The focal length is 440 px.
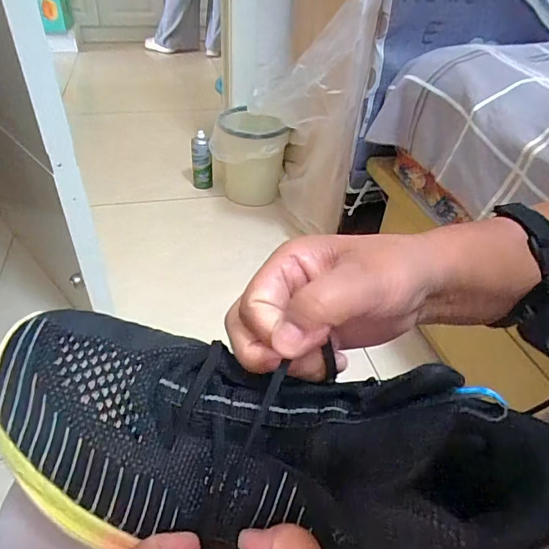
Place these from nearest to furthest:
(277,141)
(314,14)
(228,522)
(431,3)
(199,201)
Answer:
1. (228,522)
2. (431,3)
3. (314,14)
4. (277,141)
5. (199,201)

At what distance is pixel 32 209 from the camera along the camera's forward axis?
3.527ft

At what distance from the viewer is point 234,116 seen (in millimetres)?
1205

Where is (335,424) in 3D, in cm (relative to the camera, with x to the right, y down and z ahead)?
(2.9, 7.1, 20.9)

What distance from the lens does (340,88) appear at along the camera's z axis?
0.87 m

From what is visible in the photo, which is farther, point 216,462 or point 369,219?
point 369,219

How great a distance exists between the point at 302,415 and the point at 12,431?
136 mm

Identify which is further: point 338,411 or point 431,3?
point 431,3

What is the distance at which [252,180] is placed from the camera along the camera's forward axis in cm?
125.2

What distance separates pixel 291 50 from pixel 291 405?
3.509 ft

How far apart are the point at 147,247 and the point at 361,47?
0.68 meters

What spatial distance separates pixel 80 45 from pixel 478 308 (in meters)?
2.82

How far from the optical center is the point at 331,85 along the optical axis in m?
0.85

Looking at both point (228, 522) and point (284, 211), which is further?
point (284, 211)

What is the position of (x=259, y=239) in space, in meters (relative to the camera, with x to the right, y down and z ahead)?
(-0.040, -0.094, 1.171)

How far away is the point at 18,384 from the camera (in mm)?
199

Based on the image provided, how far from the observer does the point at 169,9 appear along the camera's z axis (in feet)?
7.97

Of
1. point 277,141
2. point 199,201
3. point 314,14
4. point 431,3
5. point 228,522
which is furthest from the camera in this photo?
point 199,201

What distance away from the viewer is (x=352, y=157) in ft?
3.24

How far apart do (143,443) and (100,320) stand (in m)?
0.07

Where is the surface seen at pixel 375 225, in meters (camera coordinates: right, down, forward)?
(0.251, -0.123, 1.103)

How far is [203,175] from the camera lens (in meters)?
1.34

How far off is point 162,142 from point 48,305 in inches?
37.36
